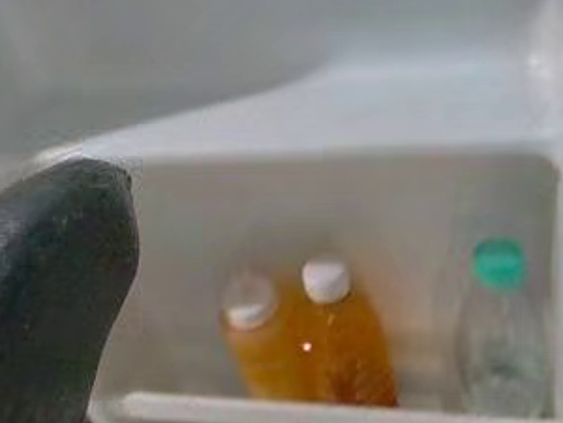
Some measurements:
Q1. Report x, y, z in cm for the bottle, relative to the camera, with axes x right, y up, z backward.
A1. (2.3, -15.6, -56.0)

